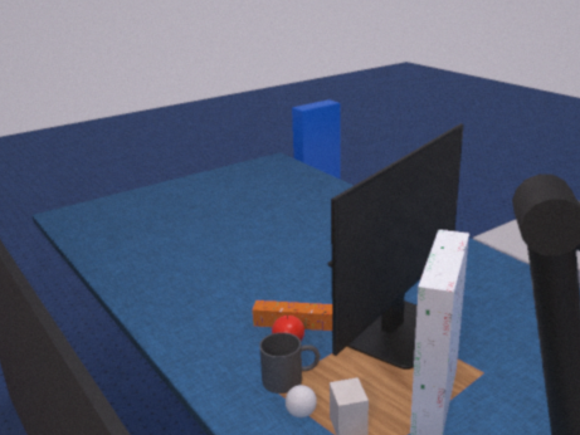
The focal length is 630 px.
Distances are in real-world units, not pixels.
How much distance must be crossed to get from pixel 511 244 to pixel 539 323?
1649 mm

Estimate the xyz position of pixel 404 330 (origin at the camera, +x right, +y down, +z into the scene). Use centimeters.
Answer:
(24.9, 24.5, 136.6)

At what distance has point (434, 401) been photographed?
3.434 ft

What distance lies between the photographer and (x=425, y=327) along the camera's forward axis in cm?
99.4

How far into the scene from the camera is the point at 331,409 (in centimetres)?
112.1

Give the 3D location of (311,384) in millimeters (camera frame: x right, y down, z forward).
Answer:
(42, 326, 1234)

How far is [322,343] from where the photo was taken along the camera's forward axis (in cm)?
135.1

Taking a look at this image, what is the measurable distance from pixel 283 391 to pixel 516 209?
67.1 centimetres

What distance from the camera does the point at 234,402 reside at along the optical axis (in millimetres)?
1195

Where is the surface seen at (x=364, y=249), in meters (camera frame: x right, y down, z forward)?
(0.135, 0.058, 1.143)

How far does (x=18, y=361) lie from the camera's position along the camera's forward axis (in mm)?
1617

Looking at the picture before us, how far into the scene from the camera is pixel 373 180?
1.110m

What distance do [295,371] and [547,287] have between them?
2.014ft

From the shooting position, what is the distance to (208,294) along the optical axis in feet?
5.095

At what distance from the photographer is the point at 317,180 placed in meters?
2.218
